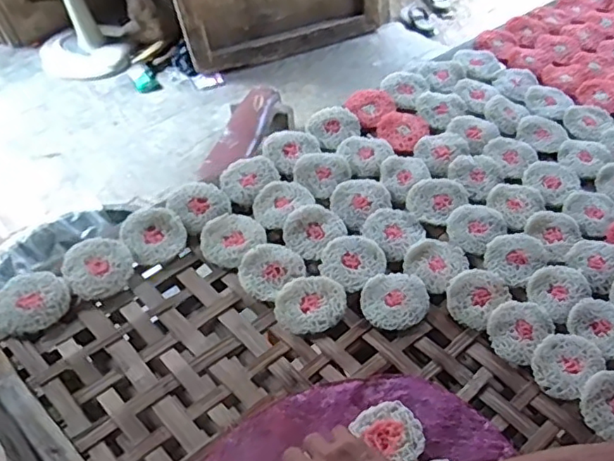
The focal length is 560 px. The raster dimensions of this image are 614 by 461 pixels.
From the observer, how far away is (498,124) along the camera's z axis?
0.81 metres

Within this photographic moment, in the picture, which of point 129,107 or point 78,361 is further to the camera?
point 129,107

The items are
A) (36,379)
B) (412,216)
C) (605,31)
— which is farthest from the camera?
(605,31)

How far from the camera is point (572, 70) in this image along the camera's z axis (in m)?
0.89

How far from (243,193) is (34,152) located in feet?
5.51

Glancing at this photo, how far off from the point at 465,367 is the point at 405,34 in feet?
7.04

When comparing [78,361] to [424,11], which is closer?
[78,361]

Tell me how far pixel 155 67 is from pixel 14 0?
0.54 metres

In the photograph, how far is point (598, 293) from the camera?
0.61 meters

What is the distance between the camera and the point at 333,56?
2425 millimetres

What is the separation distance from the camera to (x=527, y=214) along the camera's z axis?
27.41 inches

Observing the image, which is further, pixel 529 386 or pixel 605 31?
pixel 605 31

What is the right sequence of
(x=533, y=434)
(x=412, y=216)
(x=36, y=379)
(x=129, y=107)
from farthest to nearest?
(x=129, y=107) > (x=412, y=216) > (x=36, y=379) > (x=533, y=434)

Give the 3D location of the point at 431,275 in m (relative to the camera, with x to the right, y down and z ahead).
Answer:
(0.150, 0.054, 0.654)

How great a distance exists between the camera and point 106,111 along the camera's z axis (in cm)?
230.7

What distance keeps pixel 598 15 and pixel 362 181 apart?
1.965 ft

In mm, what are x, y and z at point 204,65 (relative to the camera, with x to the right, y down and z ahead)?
(-366, -609, 2314)

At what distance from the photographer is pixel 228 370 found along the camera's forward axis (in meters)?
0.62

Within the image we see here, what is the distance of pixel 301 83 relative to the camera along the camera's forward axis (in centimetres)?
231.9

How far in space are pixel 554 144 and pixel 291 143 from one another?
0.37m

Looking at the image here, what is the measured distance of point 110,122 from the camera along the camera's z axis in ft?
7.46

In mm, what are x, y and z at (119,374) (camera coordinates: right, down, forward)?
(-198, 158, 631)

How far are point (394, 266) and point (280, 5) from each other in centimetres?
185.3
